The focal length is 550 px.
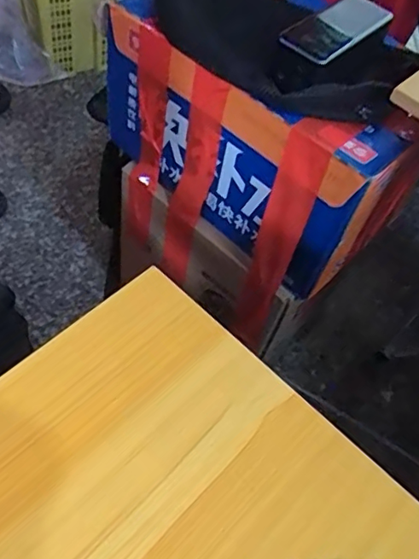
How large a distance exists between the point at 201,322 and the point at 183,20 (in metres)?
0.365

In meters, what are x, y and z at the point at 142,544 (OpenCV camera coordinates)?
(-0.031, 0.120, 0.247)

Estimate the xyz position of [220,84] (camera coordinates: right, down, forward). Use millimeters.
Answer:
(10, -182, 515)

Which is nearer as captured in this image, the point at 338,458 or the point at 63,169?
the point at 338,458

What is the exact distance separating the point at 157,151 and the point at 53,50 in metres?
0.596

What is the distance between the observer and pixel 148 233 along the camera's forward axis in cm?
74.6

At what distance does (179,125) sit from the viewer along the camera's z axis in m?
0.604

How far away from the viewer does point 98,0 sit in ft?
3.499

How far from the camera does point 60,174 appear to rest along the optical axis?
3.417ft

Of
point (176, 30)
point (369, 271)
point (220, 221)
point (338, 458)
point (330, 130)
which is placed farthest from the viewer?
point (369, 271)

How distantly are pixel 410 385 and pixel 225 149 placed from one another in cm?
50.2

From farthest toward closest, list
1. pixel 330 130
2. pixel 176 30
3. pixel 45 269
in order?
pixel 45 269 → pixel 176 30 → pixel 330 130

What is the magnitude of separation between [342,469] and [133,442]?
0.106 meters

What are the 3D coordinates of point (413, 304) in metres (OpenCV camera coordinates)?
(0.362, 0.044, 0.996)

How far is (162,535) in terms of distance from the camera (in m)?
0.250

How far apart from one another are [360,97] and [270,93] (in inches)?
3.53

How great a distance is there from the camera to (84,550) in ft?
0.794

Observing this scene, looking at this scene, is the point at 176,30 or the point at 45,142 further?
the point at 45,142

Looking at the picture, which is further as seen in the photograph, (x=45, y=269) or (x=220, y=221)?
(x=45, y=269)

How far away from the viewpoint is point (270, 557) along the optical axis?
0.250 metres

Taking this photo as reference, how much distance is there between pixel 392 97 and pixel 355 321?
574mm

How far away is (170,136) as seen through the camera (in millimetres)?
627

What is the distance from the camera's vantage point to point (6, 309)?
472 mm
